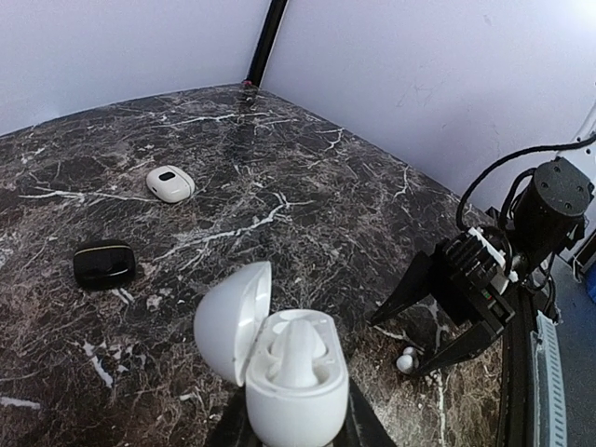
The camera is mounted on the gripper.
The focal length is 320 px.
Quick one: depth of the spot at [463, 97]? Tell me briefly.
Its depth is about 61.9 centimetres.
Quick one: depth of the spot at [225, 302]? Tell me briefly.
Its depth is about 7.0 centimetres.
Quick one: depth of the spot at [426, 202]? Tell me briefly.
Its depth is about 55.3 centimetres.
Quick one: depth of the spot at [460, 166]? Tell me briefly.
Its depth is about 68.6 centimetres.
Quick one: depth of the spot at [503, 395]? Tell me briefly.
Its depth is about 25.5 centimetres.
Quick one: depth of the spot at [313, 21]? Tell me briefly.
Its depth is about 71.5 centimetres.
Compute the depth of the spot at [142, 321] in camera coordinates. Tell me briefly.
21.9 centimetres, roughly.
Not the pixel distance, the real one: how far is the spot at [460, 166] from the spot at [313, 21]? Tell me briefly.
It's about 52.1 centimetres.
